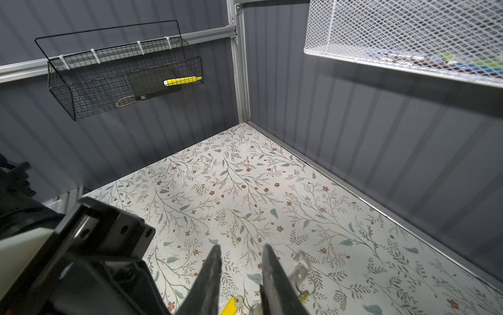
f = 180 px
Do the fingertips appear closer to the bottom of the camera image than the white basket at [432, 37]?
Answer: yes
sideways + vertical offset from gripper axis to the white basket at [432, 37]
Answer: right: 0.261 m, up: 0.111 m
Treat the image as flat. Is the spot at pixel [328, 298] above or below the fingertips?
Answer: below
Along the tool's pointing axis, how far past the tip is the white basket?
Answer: 0.215 m
